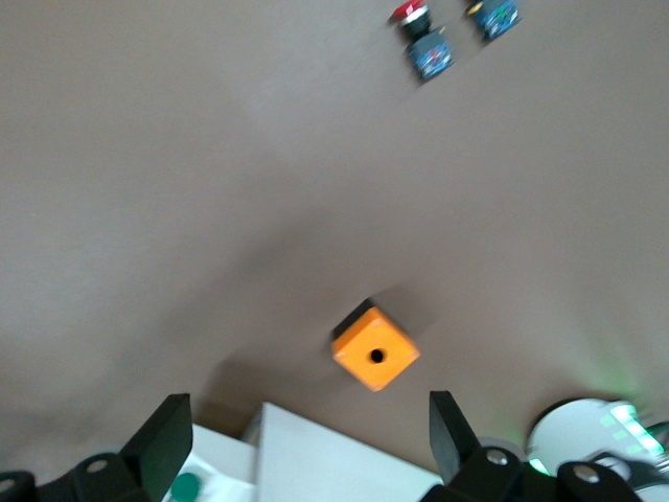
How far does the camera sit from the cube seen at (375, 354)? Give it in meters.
~0.507 meters.

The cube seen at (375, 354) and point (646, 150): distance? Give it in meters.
~0.431 meters.

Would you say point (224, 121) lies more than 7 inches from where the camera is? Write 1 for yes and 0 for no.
1

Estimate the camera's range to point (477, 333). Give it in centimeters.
~56.9 centimeters.

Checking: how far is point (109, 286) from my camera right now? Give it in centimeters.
~50.0 centimeters.

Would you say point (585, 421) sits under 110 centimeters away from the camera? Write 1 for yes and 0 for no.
1

